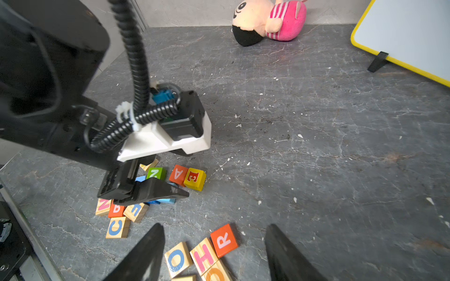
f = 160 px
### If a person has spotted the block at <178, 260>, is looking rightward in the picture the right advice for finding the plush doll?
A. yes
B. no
A

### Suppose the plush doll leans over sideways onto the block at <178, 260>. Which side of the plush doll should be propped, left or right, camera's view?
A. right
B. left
B

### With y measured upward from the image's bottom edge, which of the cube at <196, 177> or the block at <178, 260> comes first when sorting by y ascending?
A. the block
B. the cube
A

